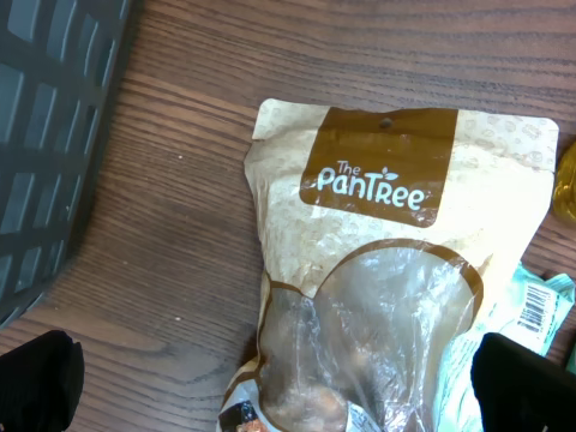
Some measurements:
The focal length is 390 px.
Let me know the depth of point <66, 36>. -> Looking through the camera, point <66, 36> is about 150 millimetres away.
Judging by depth only, is point <445, 238> nearer to the viewer than point <213, 113>? True or false? -> True
How far away from the viewer does point <219, 43> sit? -> The z-distance from the camera to point <219, 43> is 241 millimetres.
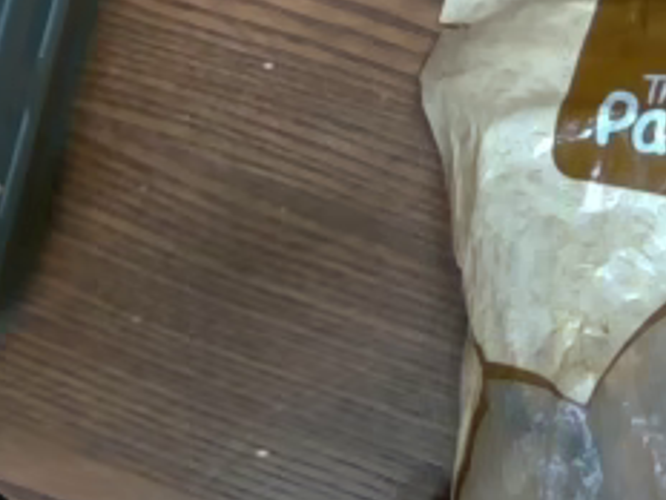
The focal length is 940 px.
Let me know the depth of point <30, 27>. -> Looking through the camera, point <30, 27> is about 204 millimetres away.
Judging by depth only, is point <601, 199> nearer to the viewer than point <268, 142>? True or false? -> True
How far away from the viewer does point <35, 432> sit? -> The z-distance from the camera to point <35, 432> is 279 millimetres.
